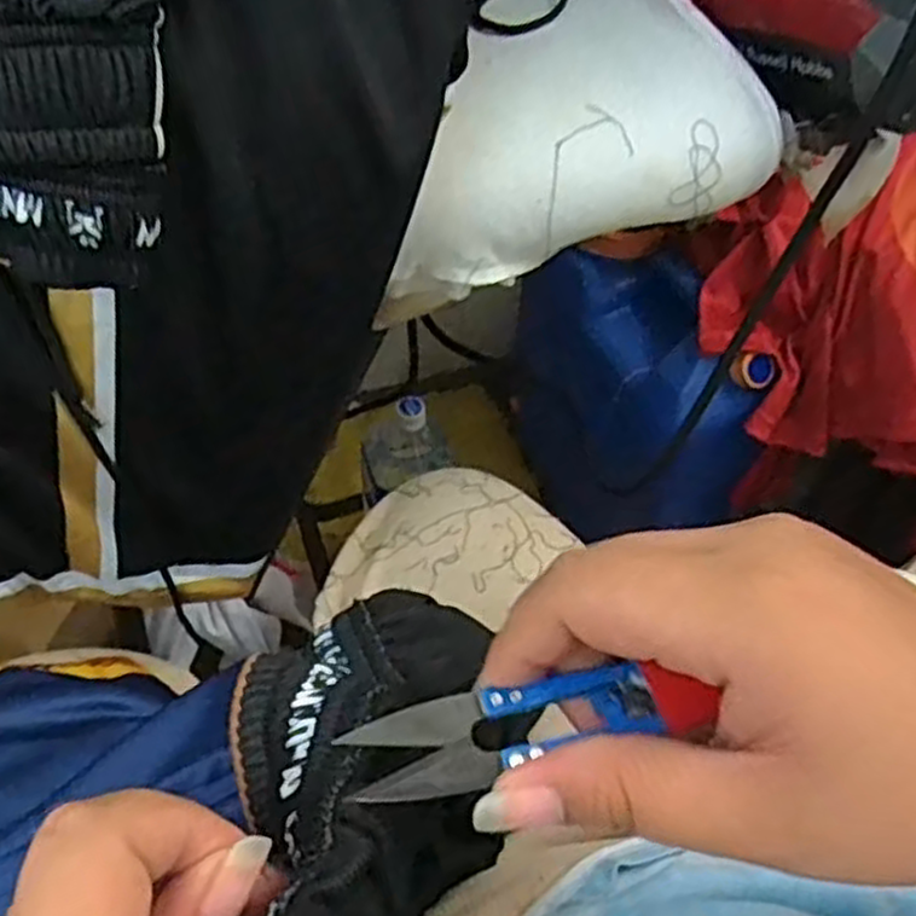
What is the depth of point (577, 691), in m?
0.207
